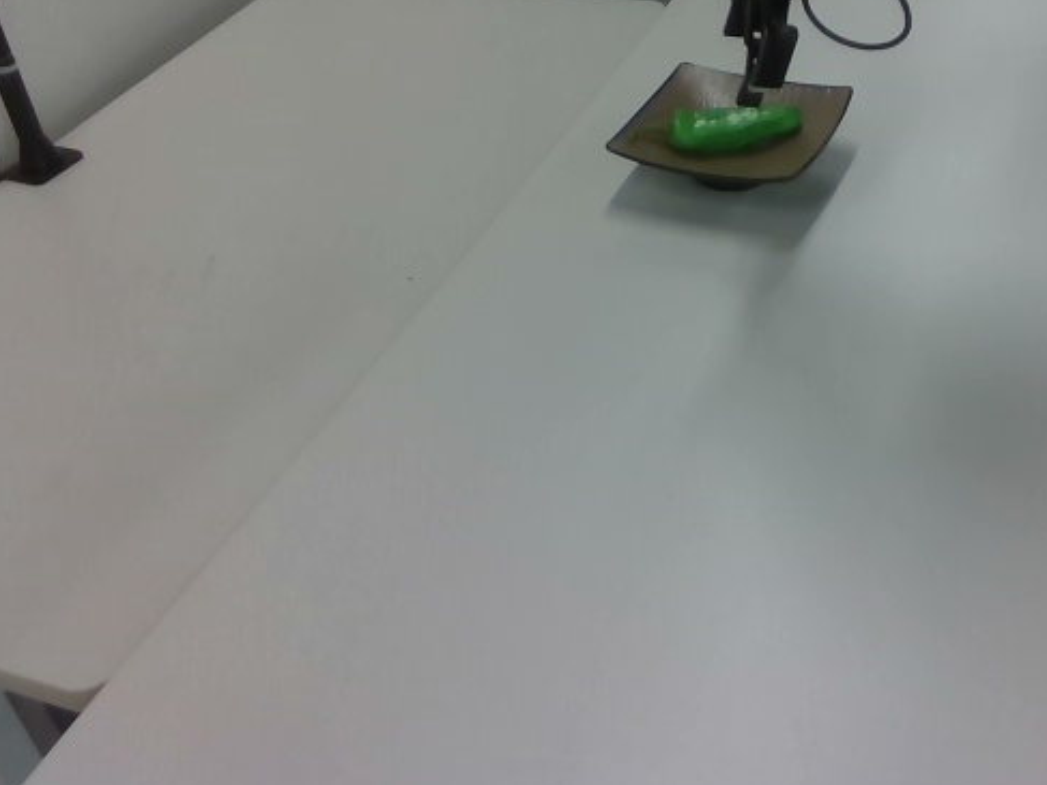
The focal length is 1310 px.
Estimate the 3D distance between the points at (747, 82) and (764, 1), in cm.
7.8
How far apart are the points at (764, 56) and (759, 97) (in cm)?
6.4
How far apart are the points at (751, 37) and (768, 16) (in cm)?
2.9
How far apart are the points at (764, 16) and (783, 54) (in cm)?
3.8
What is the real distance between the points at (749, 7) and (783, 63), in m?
0.06
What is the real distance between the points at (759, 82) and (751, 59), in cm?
2.5
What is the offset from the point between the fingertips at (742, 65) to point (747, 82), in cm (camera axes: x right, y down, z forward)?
0.0, 2.4, -5.1
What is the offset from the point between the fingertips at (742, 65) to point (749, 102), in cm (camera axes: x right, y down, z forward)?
0.3, 4.0, -4.1
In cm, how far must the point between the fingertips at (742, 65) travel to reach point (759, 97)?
5.9
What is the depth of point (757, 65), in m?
1.11
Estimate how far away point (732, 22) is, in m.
1.22
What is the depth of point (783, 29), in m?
1.09
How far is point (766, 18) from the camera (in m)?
1.11
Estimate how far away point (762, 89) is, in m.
1.15
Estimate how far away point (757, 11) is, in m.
1.12
